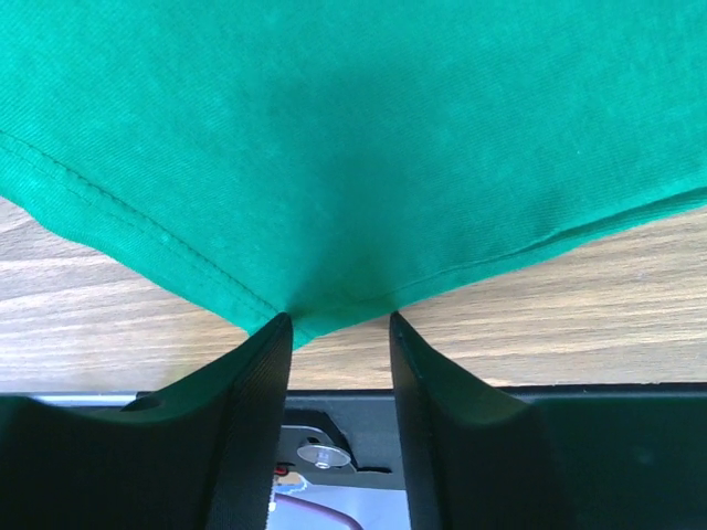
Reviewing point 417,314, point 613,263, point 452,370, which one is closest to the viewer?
point 452,370

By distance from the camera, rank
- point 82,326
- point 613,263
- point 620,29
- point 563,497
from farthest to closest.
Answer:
point 82,326 → point 613,263 → point 620,29 → point 563,497

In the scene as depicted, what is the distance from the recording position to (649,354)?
145mm

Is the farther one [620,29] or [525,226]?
[525,226]

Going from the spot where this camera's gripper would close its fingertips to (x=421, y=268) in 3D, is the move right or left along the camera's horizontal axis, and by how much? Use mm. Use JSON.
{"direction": "right", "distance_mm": 25}

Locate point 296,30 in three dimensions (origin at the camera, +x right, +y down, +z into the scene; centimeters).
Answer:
(-1.1, -4.5, 8.1)

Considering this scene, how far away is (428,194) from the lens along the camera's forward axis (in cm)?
10.4

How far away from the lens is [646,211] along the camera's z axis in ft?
0.309

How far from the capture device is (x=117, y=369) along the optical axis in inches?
8.37

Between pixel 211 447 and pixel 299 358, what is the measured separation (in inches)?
4.40

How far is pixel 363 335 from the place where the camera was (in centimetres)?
16.0

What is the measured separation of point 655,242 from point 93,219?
0.502ft

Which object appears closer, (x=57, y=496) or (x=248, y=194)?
(x=57, y=496)

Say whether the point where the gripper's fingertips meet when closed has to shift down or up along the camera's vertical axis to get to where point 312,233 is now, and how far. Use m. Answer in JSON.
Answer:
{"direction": "up", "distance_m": 0.029}

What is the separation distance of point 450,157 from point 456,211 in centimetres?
1.5

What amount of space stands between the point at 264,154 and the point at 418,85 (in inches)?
1.54

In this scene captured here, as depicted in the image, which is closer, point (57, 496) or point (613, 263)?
point (57, 496)

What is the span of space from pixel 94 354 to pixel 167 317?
0.065 metres

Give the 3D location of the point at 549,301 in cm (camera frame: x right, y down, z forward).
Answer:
(5.9, 1.0, 13.1)

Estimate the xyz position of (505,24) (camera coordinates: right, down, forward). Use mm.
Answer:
(26, -43, 75)

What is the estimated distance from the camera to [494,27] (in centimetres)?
7.6

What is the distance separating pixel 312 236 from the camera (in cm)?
12.1

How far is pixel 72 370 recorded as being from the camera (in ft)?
0.727

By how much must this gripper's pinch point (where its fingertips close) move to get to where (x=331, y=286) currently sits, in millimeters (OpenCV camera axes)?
(-1, -14, -14)

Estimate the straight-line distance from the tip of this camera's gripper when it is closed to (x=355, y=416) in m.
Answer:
0.086

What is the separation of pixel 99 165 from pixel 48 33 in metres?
0.032

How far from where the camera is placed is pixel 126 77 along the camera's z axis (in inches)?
3.64
